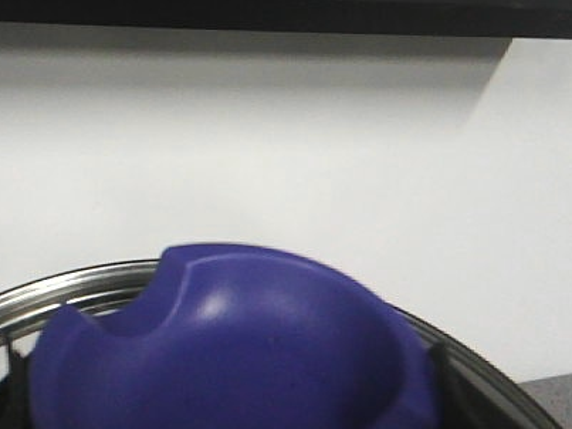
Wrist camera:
How far back from the lens is point [403, 382]? No need to be exact. Reply in plain English.
Answer: Relative to the camera, point [403, 382] sits at a depth of 106 millimetres.
Locate a rounded violet-blue lid knob with one point.
Answer: [224, 408]
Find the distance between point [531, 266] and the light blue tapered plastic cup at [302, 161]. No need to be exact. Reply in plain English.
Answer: I don't see any light blue tapered plastic cup in this image.
